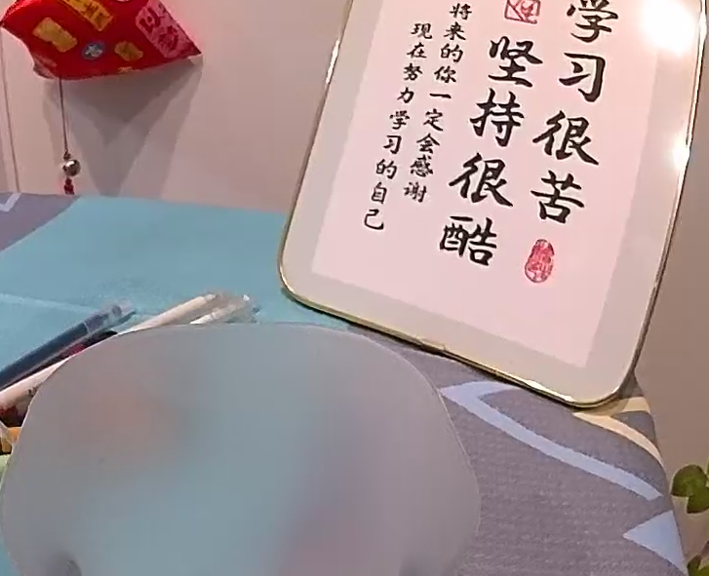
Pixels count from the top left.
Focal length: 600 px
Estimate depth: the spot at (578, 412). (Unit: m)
The scene depth at the spot at (578, 412) is 0.262 m.

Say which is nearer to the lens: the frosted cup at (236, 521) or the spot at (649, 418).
Of the frosted cup at (236, 521) and the spot at (649, 418), the camera is closer to the frosted cup at (236, 521).

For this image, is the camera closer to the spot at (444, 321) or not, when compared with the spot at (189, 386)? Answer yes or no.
no

